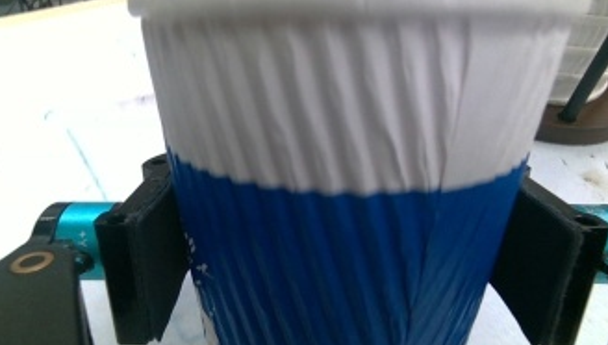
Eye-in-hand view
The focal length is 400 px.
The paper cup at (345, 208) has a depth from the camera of 5.7 cm.
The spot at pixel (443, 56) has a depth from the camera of 5.0 cm.
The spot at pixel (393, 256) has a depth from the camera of 6.1 cm.
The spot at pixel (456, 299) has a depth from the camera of 7.2 cm.
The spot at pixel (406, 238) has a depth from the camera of 6.0 cm.
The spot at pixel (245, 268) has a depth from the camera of 6.7 cm.
